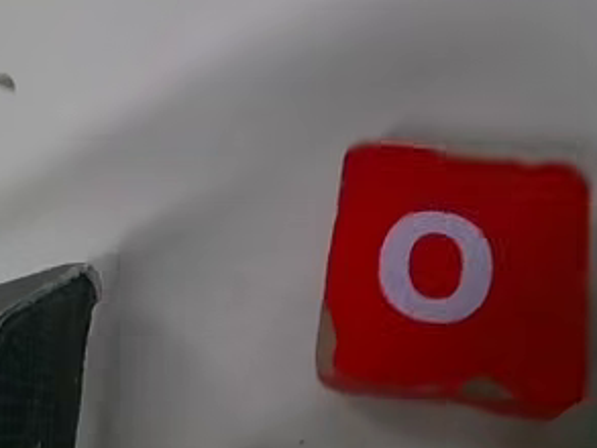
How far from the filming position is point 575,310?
0.093 meters

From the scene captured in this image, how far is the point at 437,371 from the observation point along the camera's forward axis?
9.1 centimetres

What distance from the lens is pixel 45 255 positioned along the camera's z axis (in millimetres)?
114

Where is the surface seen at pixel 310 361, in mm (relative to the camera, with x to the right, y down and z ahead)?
(2, 18, 105)

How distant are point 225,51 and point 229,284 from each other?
1.48 inches

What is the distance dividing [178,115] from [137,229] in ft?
0.062

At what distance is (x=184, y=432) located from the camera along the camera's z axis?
4.05 inches

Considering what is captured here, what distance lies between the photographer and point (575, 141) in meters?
0.111

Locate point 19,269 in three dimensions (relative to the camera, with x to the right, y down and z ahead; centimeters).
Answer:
(-3.9, 0.6, 11.3)

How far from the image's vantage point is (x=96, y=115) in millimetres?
122

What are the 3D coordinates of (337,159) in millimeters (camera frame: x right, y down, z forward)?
(6, -9, 114)

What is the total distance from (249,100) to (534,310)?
0.172 ft

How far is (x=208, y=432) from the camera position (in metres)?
0.103

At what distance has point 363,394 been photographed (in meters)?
0.100

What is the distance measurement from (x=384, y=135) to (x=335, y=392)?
1.46 inches

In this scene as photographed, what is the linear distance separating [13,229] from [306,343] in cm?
4.6

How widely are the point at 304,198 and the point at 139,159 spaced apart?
25 mm

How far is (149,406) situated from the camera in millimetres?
104
